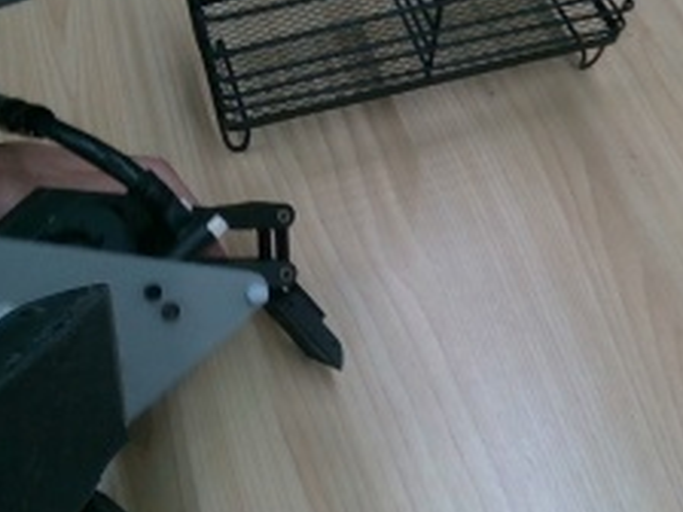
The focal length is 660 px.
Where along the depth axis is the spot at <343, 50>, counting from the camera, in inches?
14.0 in
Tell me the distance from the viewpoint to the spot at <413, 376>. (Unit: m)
0.282 m
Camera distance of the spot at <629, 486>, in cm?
25.8 cm
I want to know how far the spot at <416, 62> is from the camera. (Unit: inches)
13.8 in
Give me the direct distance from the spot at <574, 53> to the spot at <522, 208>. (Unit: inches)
4.2 in
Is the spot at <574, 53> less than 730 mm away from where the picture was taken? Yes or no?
yes
